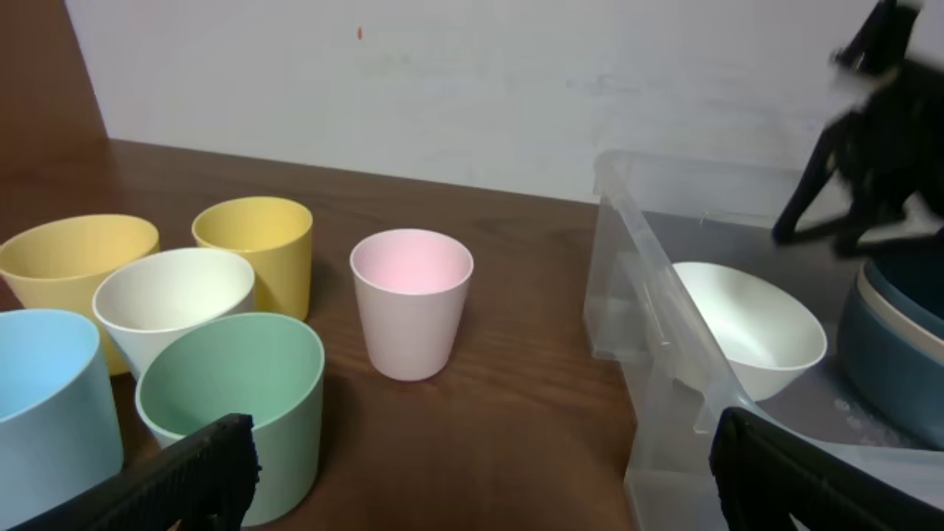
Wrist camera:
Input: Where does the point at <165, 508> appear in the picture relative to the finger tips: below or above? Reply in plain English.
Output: The point at <165, 508> appears below the finger tips in the picture.
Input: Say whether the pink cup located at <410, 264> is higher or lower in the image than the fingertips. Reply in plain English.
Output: In the image, the pink cup located at <410, 264> appears higher than the fingertips.
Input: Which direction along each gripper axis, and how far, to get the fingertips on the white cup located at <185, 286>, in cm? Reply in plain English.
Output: Using the gripper's own axes, the move from the fingertips to the white cup located at <185, 286> is 17.8 cm left, 6.7 cm down and 18.5 cm forward.
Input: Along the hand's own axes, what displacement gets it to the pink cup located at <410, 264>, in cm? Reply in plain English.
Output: In the gripper's own frame, the offset from the fingertips to the pink cup located at <410, 264> is 4.6 cm left, 7.7 cm down and 23.7 cm forward.
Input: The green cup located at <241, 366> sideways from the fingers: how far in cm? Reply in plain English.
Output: 12.4 cm left, roughly.
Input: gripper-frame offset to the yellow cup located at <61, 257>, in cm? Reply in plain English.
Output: It's 26.4 cm left, 5.6 cm down and 20.3 cm forward.
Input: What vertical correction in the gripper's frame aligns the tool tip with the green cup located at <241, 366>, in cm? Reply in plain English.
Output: The up/down move of the end effector in its own frame that lines it up with the green cup located at <241, 366> is 8.7 cm down.
